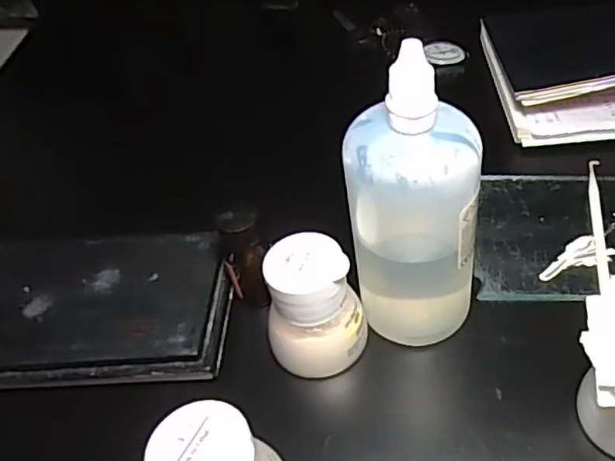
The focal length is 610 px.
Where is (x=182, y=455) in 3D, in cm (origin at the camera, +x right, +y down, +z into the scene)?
(-4.4, 8.2, 23.3)

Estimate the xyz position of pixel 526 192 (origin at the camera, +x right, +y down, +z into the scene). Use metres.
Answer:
(0.142, -0.025, 0.381)

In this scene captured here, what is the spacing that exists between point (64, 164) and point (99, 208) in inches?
1.99

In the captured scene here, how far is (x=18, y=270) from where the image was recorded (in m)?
0.364

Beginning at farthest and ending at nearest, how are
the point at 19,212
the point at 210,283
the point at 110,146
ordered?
1. the point at 110,146
2. the point at 19,212
3. the point at 210,283

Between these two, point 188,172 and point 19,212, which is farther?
point 188,172

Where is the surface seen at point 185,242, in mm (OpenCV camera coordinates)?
(-66, 7, 363)

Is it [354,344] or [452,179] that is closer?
[452,179]

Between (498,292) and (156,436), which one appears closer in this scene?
(156,436)

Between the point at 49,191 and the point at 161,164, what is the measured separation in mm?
125

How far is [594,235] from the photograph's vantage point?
0.342 m

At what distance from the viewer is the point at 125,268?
358mm

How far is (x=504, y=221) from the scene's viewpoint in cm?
36.5

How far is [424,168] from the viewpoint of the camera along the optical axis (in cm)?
23.9

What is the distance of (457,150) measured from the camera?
9.46 inches

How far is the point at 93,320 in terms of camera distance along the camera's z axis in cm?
33.9

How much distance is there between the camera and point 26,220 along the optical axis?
564 millimetres

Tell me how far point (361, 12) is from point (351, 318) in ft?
1.129

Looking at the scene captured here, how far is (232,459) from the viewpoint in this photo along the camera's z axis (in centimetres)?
22.9

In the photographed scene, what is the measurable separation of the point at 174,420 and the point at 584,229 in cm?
25.0

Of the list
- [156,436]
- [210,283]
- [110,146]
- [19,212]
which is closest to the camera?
[156,436]

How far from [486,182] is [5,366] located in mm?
286

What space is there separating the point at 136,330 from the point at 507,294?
0.195 metres
